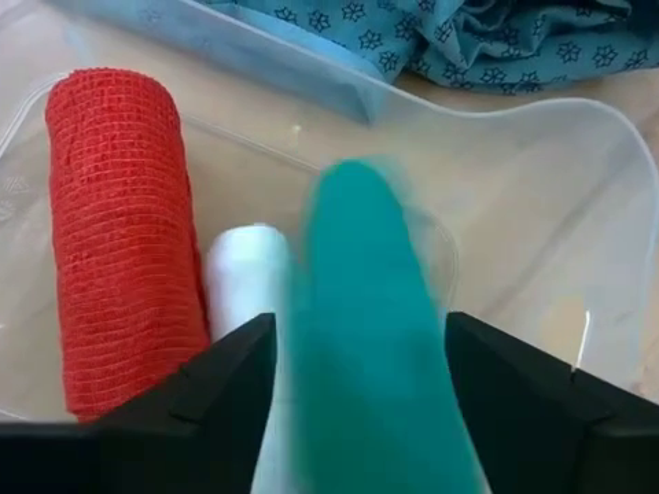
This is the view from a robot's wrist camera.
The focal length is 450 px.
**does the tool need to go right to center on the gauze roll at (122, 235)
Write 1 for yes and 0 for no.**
0

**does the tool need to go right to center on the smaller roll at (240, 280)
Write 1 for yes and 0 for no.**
0

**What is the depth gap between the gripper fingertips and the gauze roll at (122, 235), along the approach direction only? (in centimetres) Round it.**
1 cm.

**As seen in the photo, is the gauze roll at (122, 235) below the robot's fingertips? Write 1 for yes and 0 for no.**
0.

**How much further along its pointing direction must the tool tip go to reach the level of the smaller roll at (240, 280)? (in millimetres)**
22 mm.

